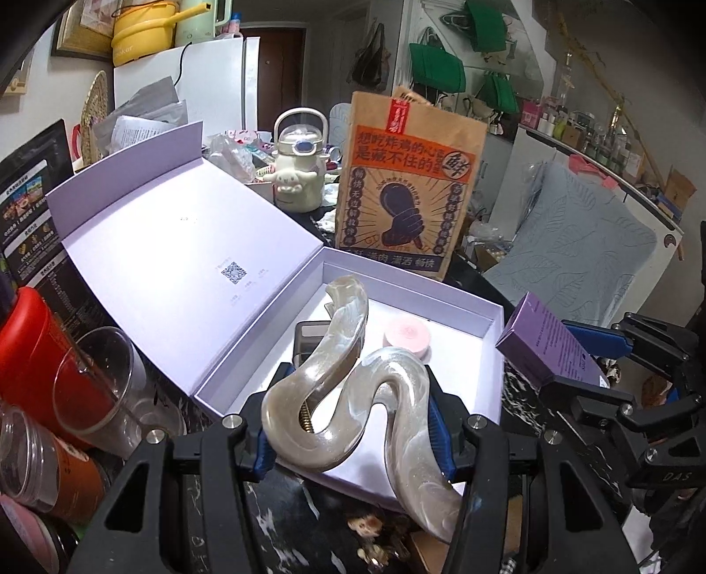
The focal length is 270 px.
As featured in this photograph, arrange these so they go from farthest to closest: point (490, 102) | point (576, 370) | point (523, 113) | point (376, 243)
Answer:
1. point (490, 102)
2. point (523, 113)
3. point (376, 243)
4. point (576, 370)

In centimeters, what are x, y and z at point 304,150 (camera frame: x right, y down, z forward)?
(-7.9, -24.6, 39.7)

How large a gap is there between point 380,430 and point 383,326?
12.2cm

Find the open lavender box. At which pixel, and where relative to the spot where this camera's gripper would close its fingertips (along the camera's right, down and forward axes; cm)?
(494, 329), offset (15.7, -0.1, 13.6)

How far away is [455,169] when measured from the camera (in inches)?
10.19

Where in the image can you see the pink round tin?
(406, 336)

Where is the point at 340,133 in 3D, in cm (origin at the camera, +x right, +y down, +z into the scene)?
(-3.5, -51.9, 73.9)

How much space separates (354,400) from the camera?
0.295ft

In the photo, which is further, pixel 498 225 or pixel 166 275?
pixel 498 225

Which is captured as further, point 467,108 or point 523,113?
point 467,108

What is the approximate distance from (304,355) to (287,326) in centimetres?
5.8

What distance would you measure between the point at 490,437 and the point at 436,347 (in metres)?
0.23

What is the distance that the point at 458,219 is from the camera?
0.30 metres

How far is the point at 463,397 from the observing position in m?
0.25

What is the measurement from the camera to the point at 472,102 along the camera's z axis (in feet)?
5.54

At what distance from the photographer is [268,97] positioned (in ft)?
8.93

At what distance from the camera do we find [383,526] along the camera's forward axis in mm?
156

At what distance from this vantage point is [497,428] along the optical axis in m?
0.07

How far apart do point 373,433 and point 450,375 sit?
104 millimetres
